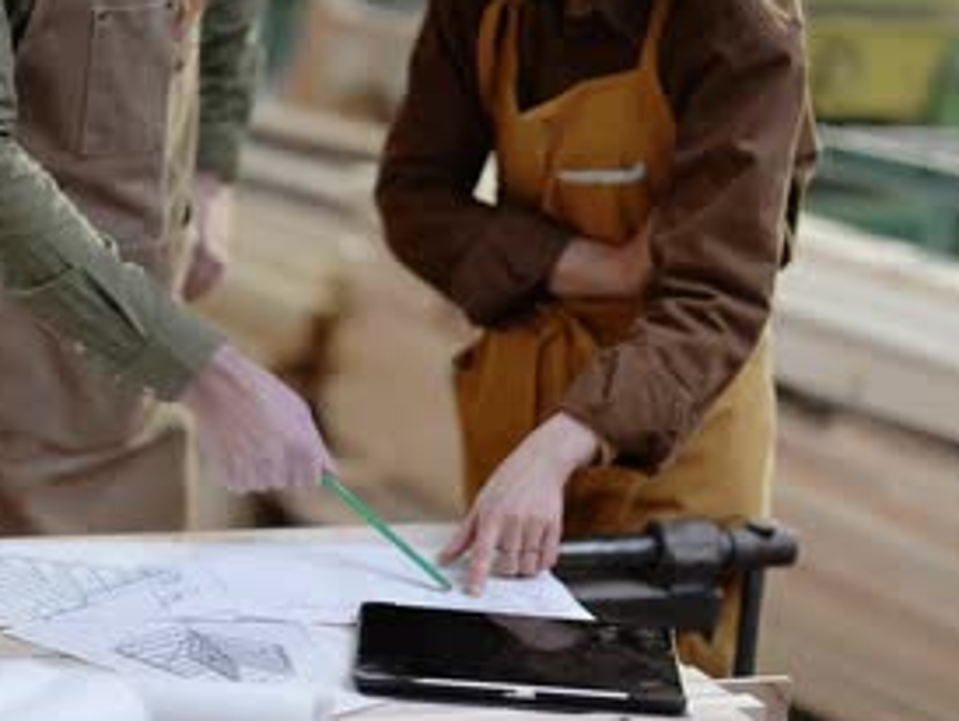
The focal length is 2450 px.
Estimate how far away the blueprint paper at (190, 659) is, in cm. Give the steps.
Endpoints: (10, 628), (350, 670)
True size ≈ 28.5 cm
Size in the image = sqrt((350 - 10)^2 + (670 - 628)^2) = 343 px
Depth = focal length * true size / size in the image = 2450 * 28.5 / 343 = 203.6 cm
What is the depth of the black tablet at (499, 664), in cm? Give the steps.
Endpoints: (355, 648), (681, 673)
True size ≈ 27.0 cm
Size in the image = sqrt((681 - 355)^2 + (673 - 648)^2) = 327 px
Depth = focal length * true size / size in the image = 2450 * 27.0 / 327 = 202.3 cm
